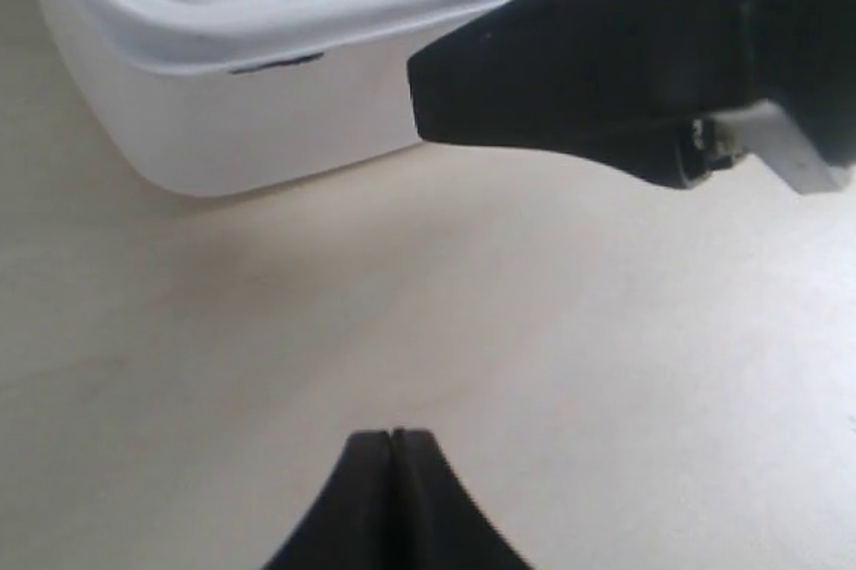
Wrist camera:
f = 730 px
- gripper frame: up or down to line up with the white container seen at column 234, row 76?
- Go up.
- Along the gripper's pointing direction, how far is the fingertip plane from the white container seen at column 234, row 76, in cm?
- 6.3 cm forward.
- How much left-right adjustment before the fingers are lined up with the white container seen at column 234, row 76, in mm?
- That's 34 mm to the left.
